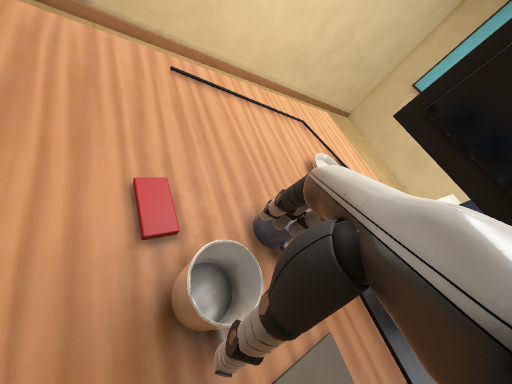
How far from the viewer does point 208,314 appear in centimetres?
31.4

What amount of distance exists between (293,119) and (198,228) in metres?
0.760

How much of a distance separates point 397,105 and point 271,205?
4780 mm

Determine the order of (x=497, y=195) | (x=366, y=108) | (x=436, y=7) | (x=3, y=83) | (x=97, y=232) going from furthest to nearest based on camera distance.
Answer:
(x=366, y=108), (x=436, y=7), (x=497, y=195), (x=3, y=83), (x=97, y=232)

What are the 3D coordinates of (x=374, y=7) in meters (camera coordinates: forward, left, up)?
(2.648, -1.589, 2.474)

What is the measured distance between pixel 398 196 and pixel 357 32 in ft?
12.759

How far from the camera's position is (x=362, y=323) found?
1.555 ft

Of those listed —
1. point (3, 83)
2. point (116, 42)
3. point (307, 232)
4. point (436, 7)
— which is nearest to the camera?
point (307, 232)

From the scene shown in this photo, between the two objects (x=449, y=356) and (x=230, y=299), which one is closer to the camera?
(x=449, y=356)

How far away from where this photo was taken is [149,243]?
0.332m

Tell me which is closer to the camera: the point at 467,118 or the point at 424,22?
the point at 467,118

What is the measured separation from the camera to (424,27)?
3.254 m

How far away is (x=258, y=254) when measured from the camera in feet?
1.413

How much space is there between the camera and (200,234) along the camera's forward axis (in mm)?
388

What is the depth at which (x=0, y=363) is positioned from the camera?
20.1cm

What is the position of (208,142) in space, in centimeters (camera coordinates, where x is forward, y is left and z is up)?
(54.8, 13.2, 13.7)

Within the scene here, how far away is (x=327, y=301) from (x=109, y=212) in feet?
1.185

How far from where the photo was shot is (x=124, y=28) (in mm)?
1854

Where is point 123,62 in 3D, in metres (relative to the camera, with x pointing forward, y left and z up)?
(0.549, 0.369, 0.360)

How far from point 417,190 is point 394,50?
2505mm

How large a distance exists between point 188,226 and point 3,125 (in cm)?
33.2

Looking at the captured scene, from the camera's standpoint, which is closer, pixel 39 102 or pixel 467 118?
pixel 39 102

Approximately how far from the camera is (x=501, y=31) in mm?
374
